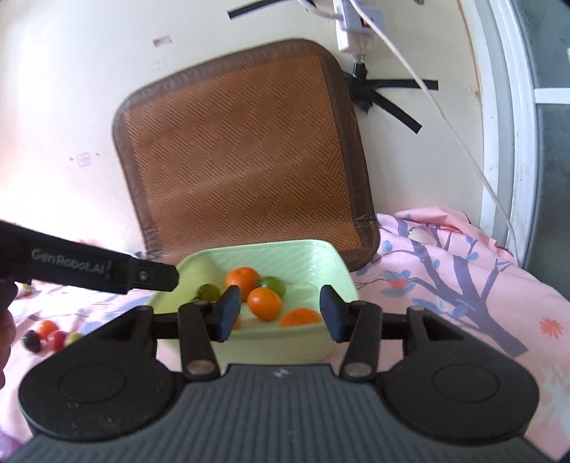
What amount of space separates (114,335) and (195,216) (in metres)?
0.345

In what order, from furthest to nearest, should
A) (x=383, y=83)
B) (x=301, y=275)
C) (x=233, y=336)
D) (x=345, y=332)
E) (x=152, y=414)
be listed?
(x=383, y=83) > (x=301, y=275) > (x=233, y=336) > (x=345, y=332) > (x=152, y=414)

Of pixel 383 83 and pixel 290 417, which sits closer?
pixel 290 417

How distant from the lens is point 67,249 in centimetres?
8.6

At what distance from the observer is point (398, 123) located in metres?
0.360

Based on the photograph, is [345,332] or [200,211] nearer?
[345,332]

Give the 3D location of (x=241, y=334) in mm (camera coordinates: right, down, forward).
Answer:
(-24, 66, 156)

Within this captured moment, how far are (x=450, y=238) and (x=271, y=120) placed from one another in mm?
322

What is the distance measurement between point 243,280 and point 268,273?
4.4 centimetres

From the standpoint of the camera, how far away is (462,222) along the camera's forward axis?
0.347 m

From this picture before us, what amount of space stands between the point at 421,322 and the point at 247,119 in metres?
0.345

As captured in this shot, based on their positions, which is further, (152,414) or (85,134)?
(85,134)

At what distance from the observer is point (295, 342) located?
0.164 m

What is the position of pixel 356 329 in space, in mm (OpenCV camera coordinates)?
(23, 31, 74)

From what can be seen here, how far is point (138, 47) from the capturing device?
322 mm

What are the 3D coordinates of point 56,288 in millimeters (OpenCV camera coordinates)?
(-395, 105, 338)

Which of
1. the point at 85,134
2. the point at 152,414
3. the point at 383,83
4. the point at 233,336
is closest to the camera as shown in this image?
the point at 152,414

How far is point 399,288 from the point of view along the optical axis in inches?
10.41

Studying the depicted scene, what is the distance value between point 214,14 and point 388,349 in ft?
1.597

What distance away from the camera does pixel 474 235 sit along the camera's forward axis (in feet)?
1.084

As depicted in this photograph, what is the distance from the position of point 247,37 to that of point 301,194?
0.256m

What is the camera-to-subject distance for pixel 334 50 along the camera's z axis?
0.322 metres

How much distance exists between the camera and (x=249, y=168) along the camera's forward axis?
1.213ft
